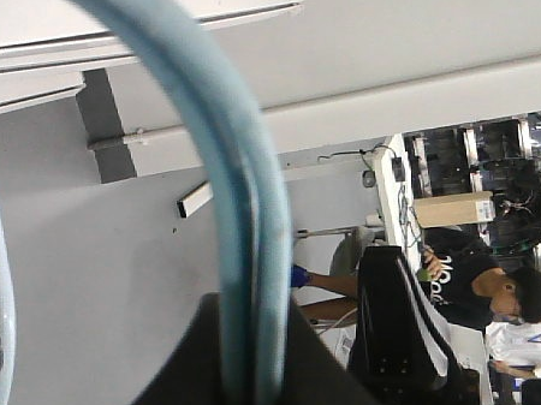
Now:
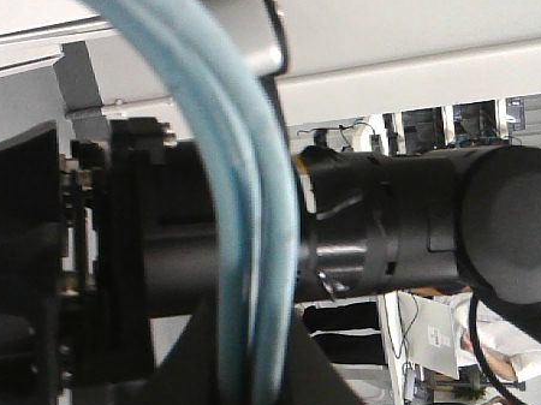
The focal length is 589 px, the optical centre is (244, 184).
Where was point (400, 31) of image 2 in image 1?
[416, 50]
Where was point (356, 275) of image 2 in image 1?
moved
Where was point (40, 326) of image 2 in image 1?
moved
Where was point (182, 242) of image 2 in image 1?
moved
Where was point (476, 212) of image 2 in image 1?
moved
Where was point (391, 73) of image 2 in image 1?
[408, 92]
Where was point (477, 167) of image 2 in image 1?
moved
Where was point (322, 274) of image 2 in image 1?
moved
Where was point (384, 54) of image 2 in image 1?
[400, 73]
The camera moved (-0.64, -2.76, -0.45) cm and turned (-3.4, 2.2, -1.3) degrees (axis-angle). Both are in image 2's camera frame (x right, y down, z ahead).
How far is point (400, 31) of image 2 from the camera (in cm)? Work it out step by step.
Match in image 1: (416, 50)
Lens distortion: small
Without the rotation = (416, 50) rotated by (3.4, -2.2, 1.3) degrees = (398, 18)
Shift in y = 18 - 31 = -13 px
Pixels from centre = 18 - 184 = -166 px
Depth = (focal length * move down - pixels from centre * move ahead) / shift = (589 * (-2.76) - (-166) * (-0.45)) / (-13) = (-1625.64 - 74.7) / (-13) = -1700.34 / (-13) = 130.8 cm
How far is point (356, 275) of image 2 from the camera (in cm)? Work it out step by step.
Match in image 1: it moved, so can't triangulate
Depth by eye ~ 23.1 cm
